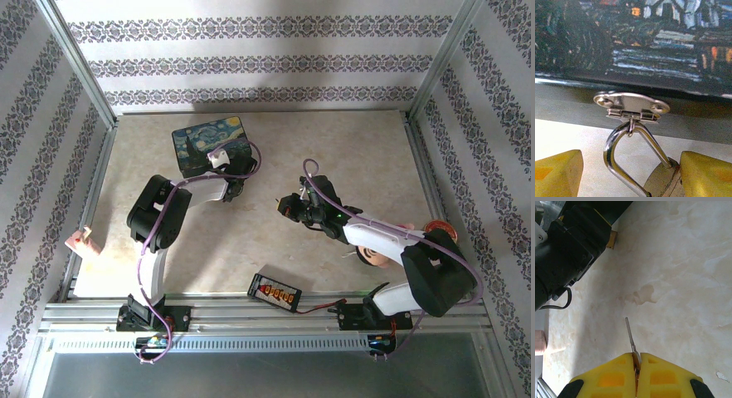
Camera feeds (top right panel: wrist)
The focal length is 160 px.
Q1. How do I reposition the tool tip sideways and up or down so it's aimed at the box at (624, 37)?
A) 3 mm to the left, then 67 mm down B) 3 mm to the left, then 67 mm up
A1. B

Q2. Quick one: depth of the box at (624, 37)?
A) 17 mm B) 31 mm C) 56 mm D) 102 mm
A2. C

